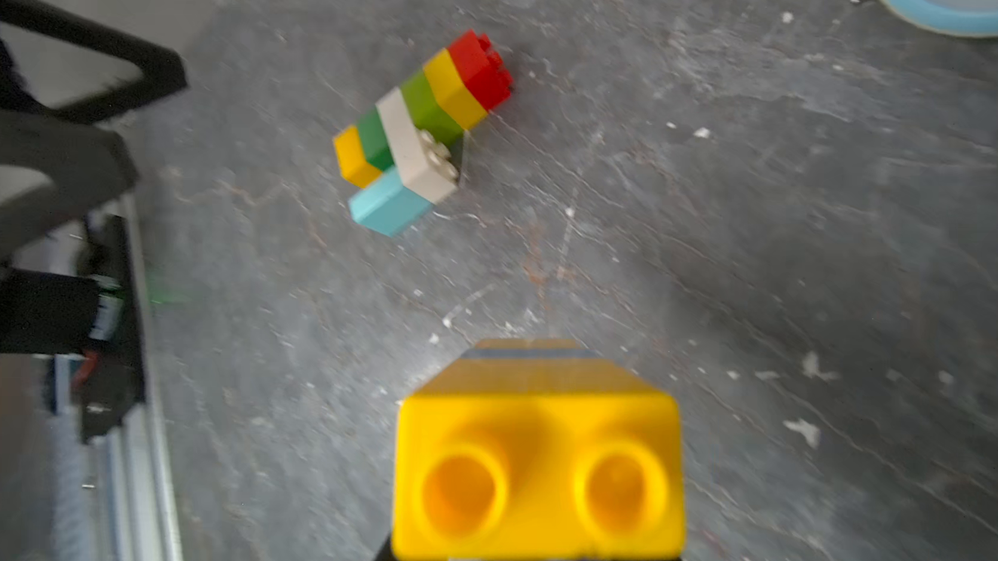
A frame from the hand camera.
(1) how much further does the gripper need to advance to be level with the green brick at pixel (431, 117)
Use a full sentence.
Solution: The gripper's remaining advance to be level with the green brick at pixel (431, 117) is 18.4 cm.
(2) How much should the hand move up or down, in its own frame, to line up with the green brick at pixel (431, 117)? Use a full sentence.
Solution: The gripper's vertical error to the green brick at pixel (431, 117), expressed in its own frame, is 4.1 cm up.
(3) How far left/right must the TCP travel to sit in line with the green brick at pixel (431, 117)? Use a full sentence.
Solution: Measured sideways from the fingers, the position of the green brick at pixel (431, 117) is 6.5 cm to the left.
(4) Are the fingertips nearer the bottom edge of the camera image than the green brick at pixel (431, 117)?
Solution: Yes.
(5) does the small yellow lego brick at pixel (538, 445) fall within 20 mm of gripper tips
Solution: No
